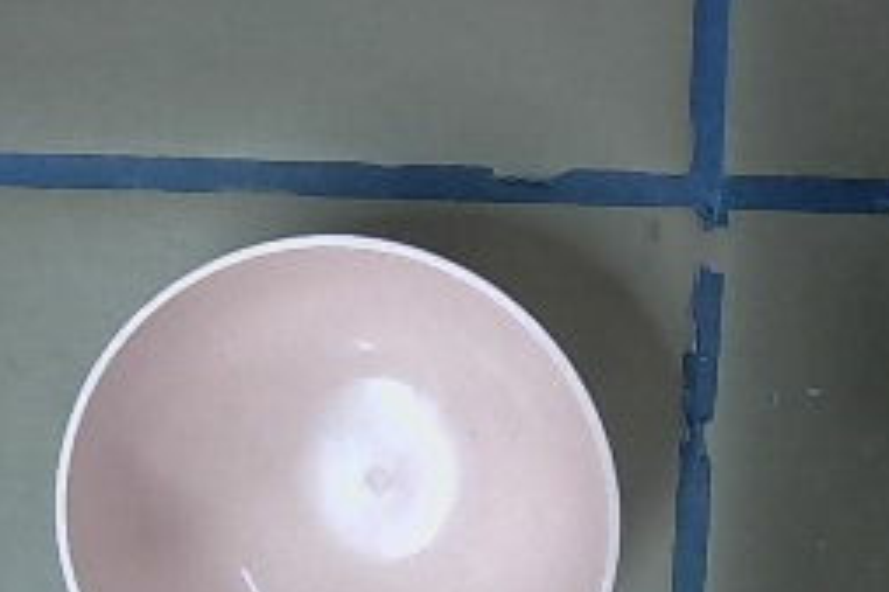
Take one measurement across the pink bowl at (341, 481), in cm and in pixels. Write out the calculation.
Real span ≈ 14.9 cm
Edges: (57, 514), (617, 514)
Apparent span = 617 − 57 = 560 px
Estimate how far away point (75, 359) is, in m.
0.493
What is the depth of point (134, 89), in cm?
47.6
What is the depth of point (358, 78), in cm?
47.1
